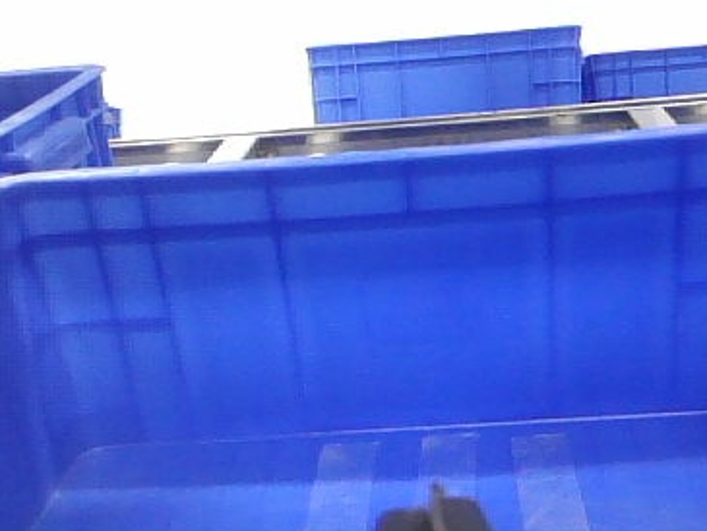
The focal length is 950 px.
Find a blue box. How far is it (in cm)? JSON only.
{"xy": [520, 66], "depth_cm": 148.7}
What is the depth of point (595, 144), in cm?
46.2
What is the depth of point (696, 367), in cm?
51.1
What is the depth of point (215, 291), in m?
0.499
